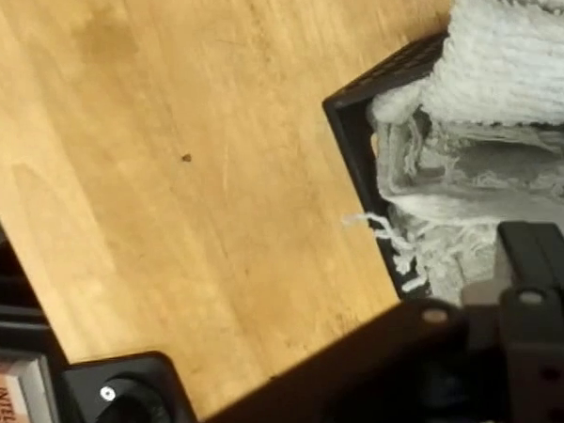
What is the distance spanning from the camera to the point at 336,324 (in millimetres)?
432

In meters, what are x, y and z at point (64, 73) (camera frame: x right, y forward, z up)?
(-0.127, 0.435, 0.083)

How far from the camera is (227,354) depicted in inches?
18.60

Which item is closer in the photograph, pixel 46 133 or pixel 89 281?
pixel 46 133

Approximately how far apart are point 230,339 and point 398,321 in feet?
1.177

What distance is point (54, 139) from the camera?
457 mm

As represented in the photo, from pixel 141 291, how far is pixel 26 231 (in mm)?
87

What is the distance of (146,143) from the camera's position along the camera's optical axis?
1.422ft

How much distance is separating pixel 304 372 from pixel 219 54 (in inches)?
12.19

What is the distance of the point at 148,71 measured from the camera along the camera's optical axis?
0.413 metres

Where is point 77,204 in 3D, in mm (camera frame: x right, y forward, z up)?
(-127, 470, 5)

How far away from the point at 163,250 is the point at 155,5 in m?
0.153

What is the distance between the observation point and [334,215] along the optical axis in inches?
15.89

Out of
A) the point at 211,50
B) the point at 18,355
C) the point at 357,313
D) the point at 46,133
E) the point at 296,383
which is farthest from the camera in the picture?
the point at 18,355

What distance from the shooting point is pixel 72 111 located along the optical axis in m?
0.444

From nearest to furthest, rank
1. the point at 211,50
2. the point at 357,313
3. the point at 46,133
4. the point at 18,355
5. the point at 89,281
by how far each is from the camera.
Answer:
the point at 211,50, the point at 357,313, the point at 46,133, the point at 89,281, the point at 18,355

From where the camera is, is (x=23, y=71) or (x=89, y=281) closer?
(x=23, y=71)

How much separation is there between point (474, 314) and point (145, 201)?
0.345m

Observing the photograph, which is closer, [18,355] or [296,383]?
[296,383]

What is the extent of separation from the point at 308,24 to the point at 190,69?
77 mm

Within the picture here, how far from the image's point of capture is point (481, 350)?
0.385 feet

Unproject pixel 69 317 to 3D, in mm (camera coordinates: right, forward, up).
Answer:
(-142, 510, -71)

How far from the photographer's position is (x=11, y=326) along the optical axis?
1136 millimetres
